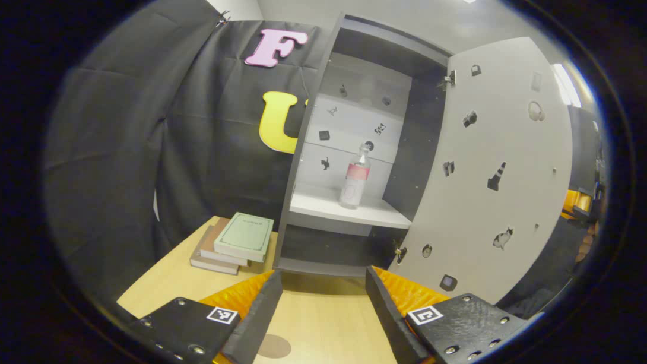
<question>Which has more distance from the camera: the point at (421,91) or the white shelf near (346,214)?</question>
<answer>the point at (421,91)</answer>
<question>how far between the point at (462,218) and the point at (291,258)
(in inches) Round it. Spell it out.</question>
<answer>twenty-one inches</answer>
<question>Does the camera see the bottle near (355,177) from a shorter distance than the point at (238,233)? Answer yes or no.</question>
<answer>yes</answer>
<question>For my depth test, please say which of the point at (462,218) and the point at (286,120) is the farther object.</question>
<answer>the point at (286,120)</answer>
